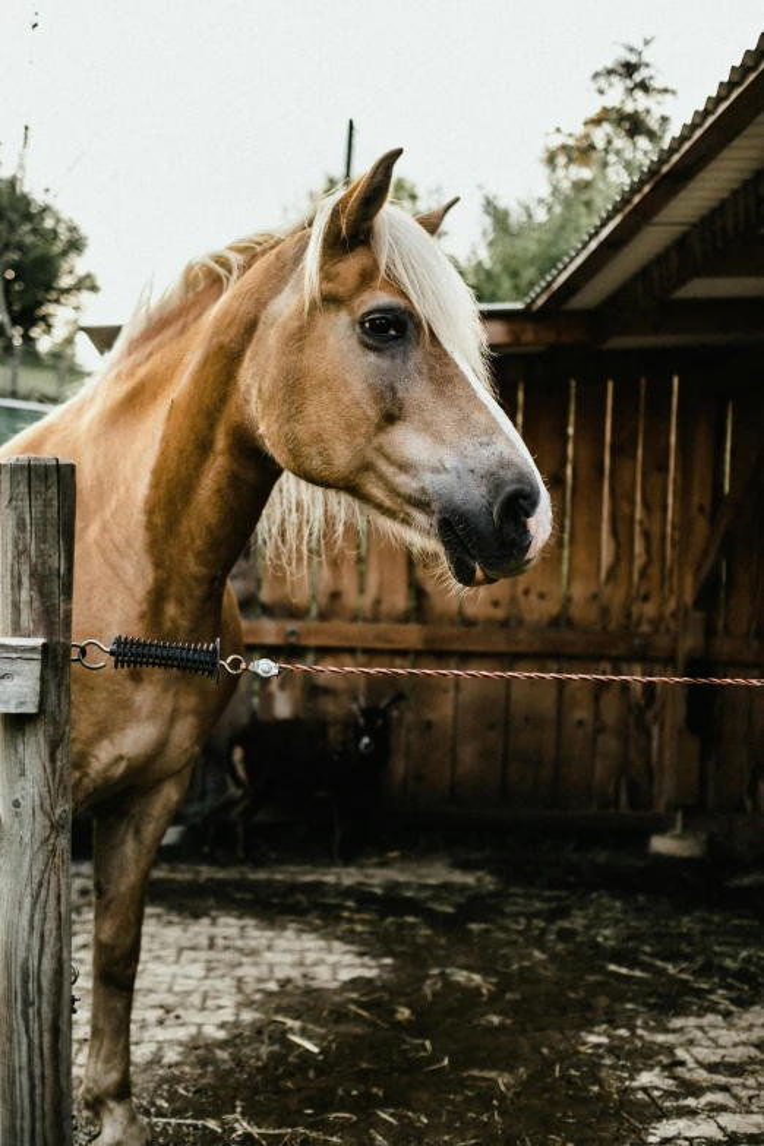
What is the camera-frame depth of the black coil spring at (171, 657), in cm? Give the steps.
Edge pixels: (109, 654), (220, 660)
Physical size across the view ~ 20.0 cm
Apparent size = sqrt((220 - 109)**2 + (660 - 654)**2) = 111 px
Focal length ~ 1020 px
Distance = focal length * physical size / apparent size = 1020 * 20.0 / 111 = 183.8 cm
